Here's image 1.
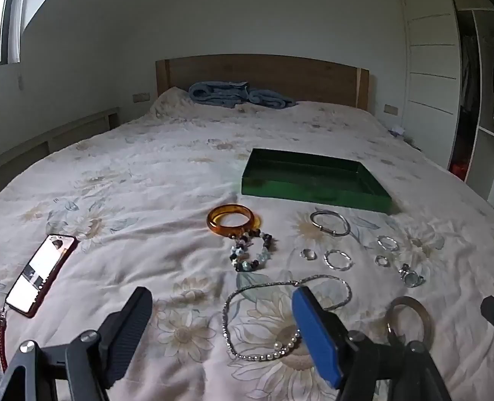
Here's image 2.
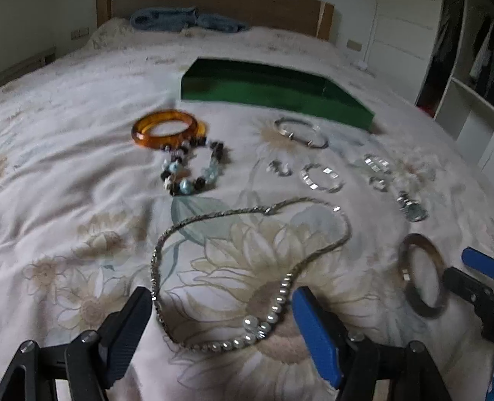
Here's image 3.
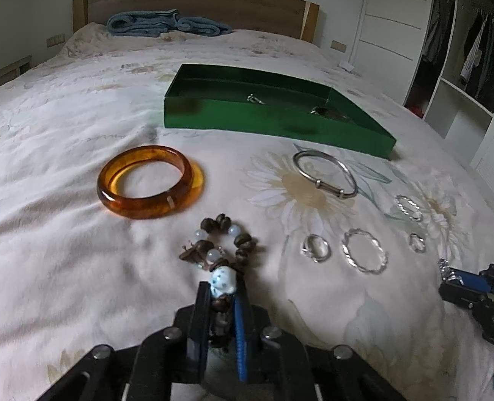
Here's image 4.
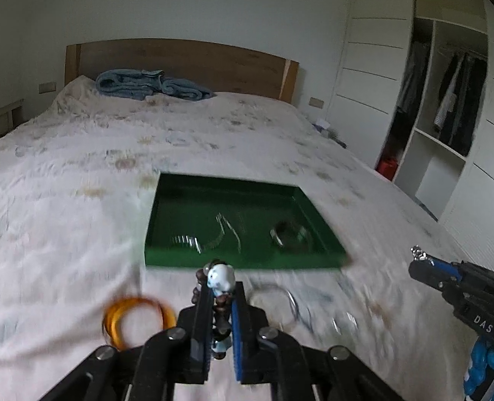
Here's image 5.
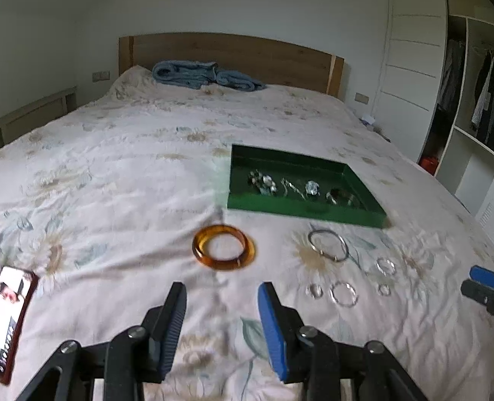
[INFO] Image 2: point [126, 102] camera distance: 29 cm
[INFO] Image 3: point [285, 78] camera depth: 40 cm
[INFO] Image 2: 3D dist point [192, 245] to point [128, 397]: 10 cm
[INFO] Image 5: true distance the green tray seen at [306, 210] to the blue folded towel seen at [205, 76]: 135 cm
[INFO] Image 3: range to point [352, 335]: 10 cm
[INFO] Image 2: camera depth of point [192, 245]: 14 cm
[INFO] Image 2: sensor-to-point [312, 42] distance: 132 cm
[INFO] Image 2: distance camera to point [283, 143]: 25 cm
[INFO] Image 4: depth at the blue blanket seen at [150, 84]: 122 cm
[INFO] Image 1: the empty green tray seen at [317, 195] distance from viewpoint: 42 cm
